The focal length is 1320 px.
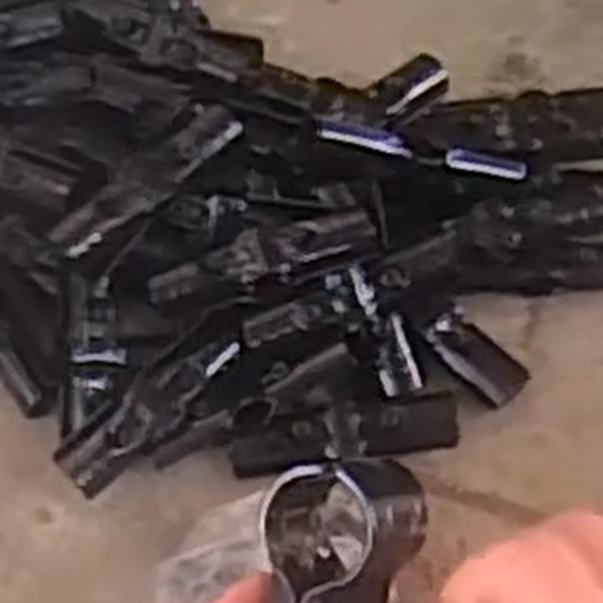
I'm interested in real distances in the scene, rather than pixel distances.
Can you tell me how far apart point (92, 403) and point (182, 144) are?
0.539 ft

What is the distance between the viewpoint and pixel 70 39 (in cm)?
87.6

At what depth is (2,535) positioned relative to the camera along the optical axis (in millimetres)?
756

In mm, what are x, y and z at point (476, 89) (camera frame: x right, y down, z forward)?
(116, -141, 921)

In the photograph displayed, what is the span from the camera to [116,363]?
780 mm

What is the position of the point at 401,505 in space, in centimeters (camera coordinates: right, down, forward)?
(2.5, 5.1, 32.9)

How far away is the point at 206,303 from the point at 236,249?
35 millimetres

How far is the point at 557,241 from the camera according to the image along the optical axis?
843 millimetres

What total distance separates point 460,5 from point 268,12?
136mm

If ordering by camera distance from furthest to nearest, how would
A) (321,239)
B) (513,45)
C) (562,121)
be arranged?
(513,45)
(562,121)
(321,239)

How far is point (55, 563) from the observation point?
75.0 cm

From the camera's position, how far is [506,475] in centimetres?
78.2

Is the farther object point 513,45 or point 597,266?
point 513,45

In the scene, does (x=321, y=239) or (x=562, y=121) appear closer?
(x=321, y=239)

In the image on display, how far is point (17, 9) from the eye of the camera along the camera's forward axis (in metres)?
0.89

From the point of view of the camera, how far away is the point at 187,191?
788 millimetres

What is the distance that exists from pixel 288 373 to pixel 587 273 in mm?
204

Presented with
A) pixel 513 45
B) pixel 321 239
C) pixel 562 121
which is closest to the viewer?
pixel 321 239

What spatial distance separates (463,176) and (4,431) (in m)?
0.32

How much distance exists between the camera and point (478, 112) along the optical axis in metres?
0.86

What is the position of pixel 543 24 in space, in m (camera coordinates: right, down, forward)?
(0.167, -0.193, 0.971)

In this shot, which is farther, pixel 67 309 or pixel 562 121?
pixel 562 121

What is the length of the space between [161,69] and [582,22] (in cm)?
30.4
